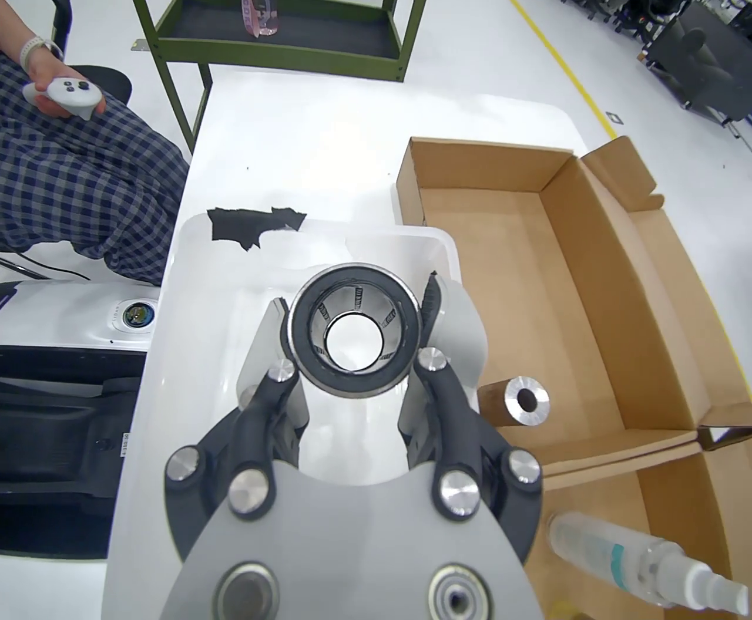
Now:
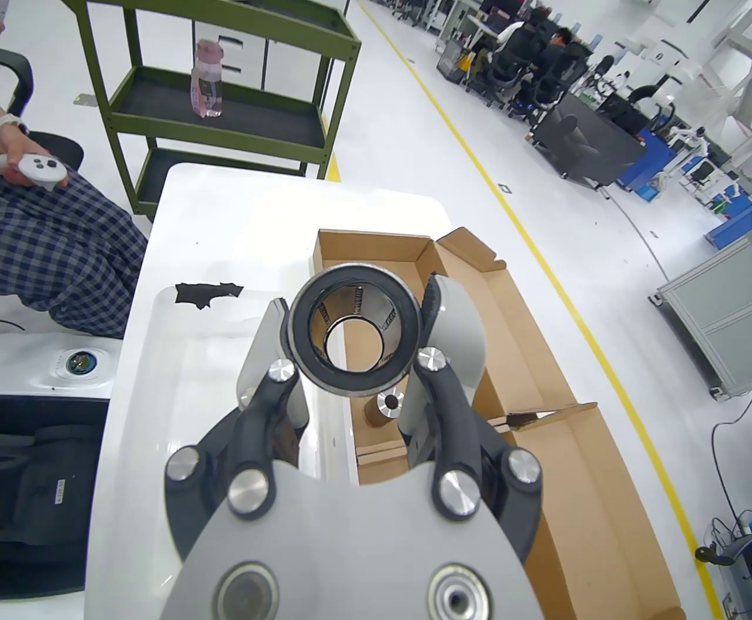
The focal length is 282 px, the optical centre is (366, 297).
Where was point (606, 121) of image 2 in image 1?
[741, 38]
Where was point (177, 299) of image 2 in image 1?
[214, 235]
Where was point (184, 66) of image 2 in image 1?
out of view
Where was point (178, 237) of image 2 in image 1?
[225, 161]
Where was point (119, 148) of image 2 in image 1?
[170, 79]
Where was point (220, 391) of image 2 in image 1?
hidden
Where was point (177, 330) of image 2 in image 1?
[223, 281]
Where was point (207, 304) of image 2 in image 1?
[255, 242]
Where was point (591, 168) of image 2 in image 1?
[720, 97]
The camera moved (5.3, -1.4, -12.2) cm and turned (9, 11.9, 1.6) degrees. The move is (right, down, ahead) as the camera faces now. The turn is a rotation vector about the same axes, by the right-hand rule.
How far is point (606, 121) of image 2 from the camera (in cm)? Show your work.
In image 1: (741, 38)
Lens distortion: too large to triangulate
Depth ≈ 256.0 cm
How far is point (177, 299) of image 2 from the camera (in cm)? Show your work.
In image 1: (214, 235)
Lens distortion: small
Corrected for the turn = (214, 235) rotated by (-9, -11.9, -1.6) degrees = (131, 280)
Parallax in x = 131 − 177 = -46 px
Pixels from centre = 131 − 366 = -235 px
Depth = (focal length × move right − pixels from centre × move ahead) ÷ parallax = (282 × 5.3 − (-235) × (-12.2)) ÷ (-46) = (1494.6 − 2867) ÷ (-46) = -1372.4 ÷ (-46) = 29.8 cm
